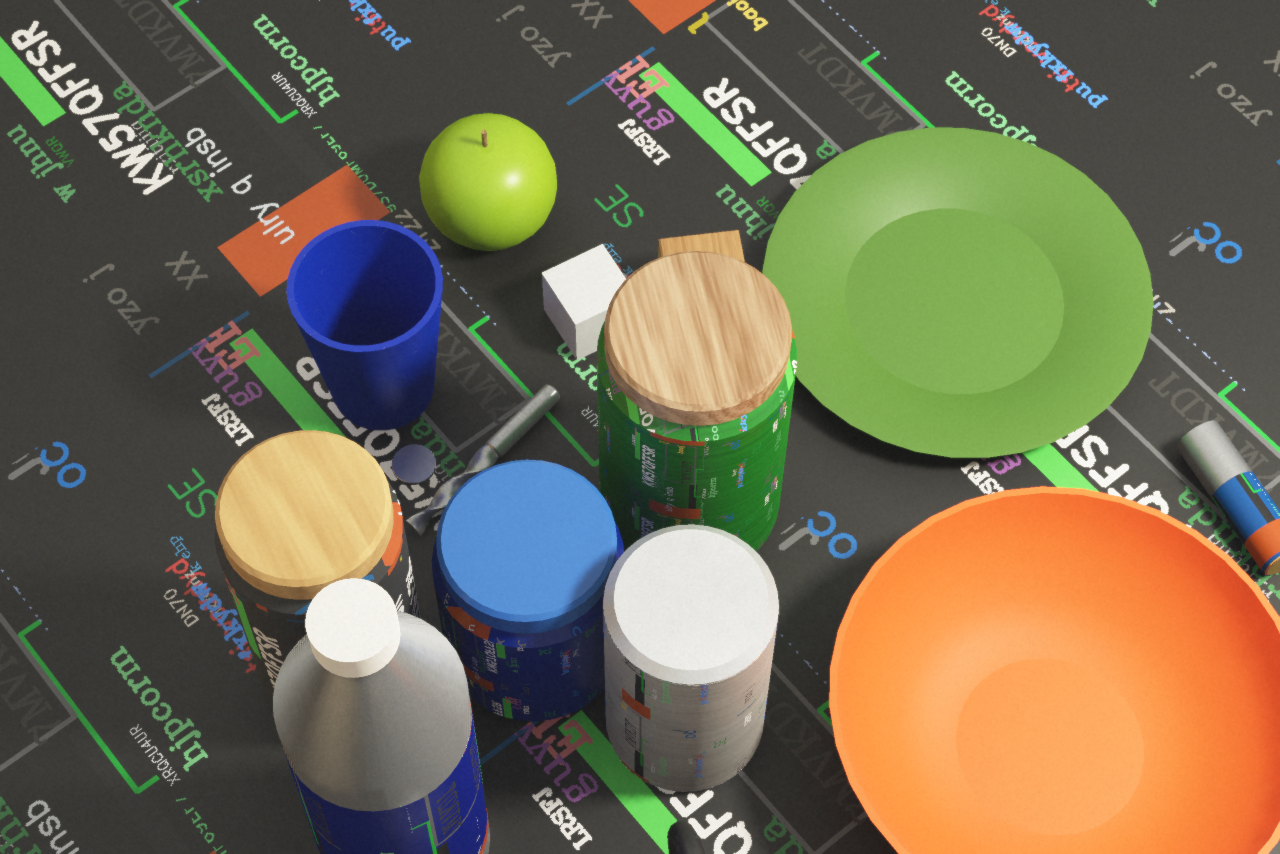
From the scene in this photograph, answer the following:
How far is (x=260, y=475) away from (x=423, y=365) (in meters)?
0.157

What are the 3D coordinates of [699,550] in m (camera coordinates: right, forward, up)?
(0.023, 0.895, -0.047)

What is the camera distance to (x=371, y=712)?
797 millimetres

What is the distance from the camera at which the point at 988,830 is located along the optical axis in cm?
96.4

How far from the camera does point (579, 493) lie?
929 millimetres

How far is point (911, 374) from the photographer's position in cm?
106.9

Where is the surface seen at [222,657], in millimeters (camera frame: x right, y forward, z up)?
(-177, 1005, -98)

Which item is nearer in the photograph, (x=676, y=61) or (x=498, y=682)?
(x=498, y=682)

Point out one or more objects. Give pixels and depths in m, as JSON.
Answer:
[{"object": "can", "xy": [688, 655], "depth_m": 0.874}, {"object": "cup", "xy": [370, 306], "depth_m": 1.053}]

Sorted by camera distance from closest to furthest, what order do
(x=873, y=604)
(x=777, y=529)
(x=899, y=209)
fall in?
(x=873, y=604), (x=777, y=529), (x=899, y=209)

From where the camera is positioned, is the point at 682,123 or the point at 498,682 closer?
the point at 498,682

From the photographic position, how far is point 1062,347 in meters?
1.075

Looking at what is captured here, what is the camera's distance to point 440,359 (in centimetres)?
107.7

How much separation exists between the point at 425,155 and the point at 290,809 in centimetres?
30.5

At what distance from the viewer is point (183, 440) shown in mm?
1056

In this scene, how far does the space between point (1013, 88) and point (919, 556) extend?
28.3 centimetres

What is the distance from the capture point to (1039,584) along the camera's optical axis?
3.300 ft

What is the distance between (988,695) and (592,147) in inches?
13.01
